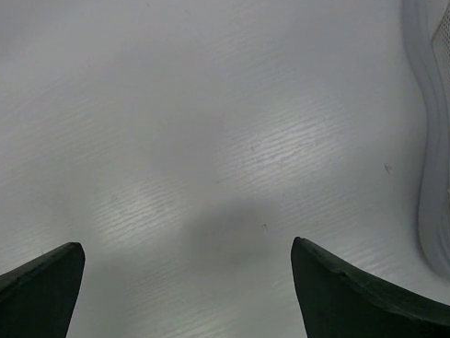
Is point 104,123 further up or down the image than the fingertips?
up

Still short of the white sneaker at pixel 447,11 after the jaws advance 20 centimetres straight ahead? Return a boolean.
false

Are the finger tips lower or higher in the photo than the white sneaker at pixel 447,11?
lower

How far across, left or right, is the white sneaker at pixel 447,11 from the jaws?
14.2 centimetres to the right

